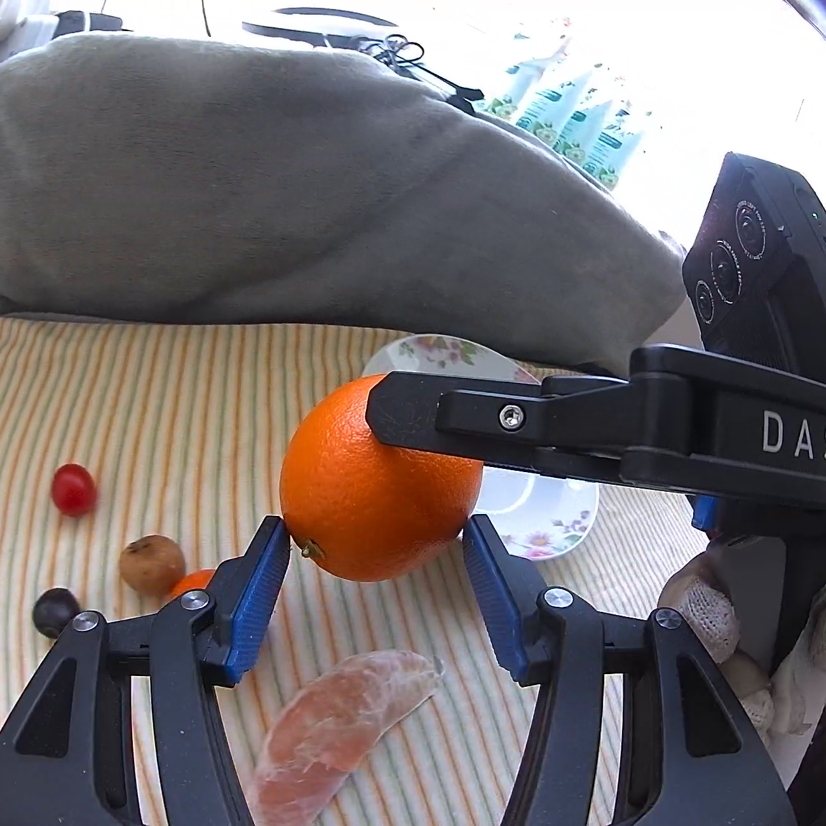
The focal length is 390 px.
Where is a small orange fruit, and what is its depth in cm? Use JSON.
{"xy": [368, 509], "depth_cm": 9.6}
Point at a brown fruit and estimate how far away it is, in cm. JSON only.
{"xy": [153, 563], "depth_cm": 13.0}
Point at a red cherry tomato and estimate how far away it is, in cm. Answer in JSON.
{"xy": [75, 494], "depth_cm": 13.7}
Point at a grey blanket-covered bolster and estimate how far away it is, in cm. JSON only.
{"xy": [100, 176], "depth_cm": 14.2}
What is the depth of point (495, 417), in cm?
7.4
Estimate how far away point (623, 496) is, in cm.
30.0
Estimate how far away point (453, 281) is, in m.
0.288
